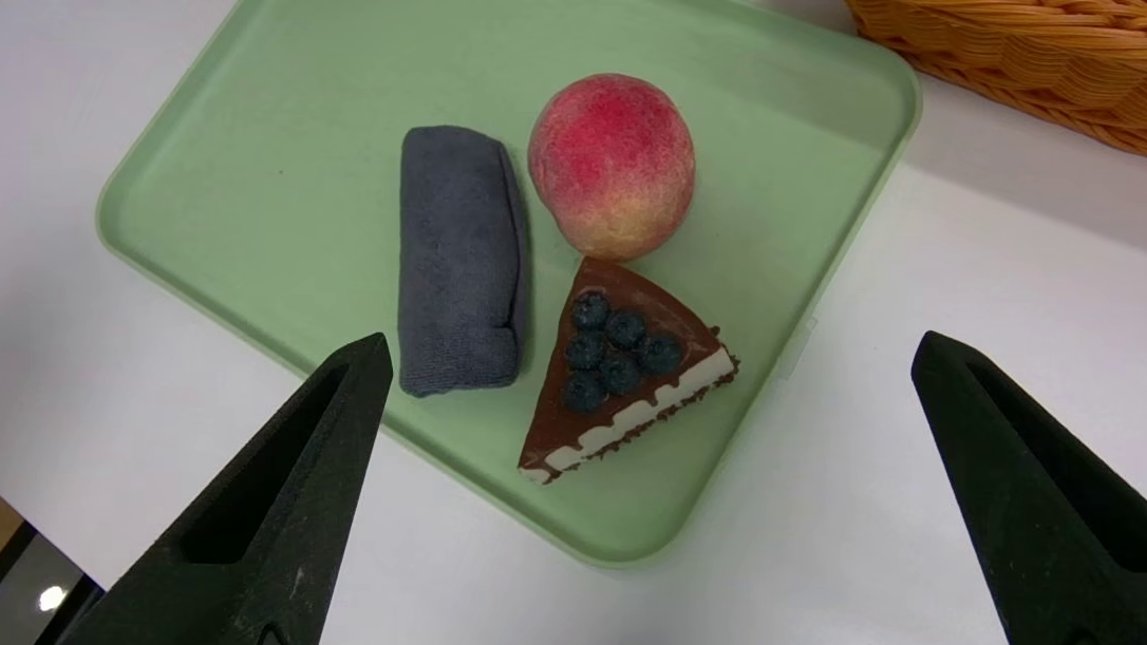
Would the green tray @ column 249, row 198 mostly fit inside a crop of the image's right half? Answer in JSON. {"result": "no"}
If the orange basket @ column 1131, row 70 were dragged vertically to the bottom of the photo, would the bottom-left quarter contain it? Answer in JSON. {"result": "no"}
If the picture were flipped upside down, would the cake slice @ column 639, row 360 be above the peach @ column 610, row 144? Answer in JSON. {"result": "yes"}
